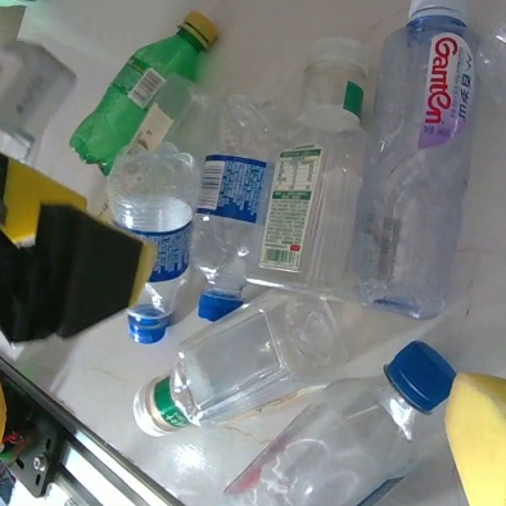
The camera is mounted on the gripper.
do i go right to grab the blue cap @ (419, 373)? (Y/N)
Y
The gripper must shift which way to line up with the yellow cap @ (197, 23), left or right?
left
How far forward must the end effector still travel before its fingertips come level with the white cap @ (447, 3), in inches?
9.2
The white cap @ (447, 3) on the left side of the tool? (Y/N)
N
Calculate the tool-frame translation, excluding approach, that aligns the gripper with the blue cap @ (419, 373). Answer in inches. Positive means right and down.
[3.8, 4.3]
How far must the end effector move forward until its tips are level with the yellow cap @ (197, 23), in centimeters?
39.1
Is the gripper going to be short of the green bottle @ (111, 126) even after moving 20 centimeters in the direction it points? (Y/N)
Y
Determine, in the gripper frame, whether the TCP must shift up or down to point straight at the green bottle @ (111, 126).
down
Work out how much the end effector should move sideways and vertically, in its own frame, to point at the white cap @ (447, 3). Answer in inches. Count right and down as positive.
[4.9, -2.1]
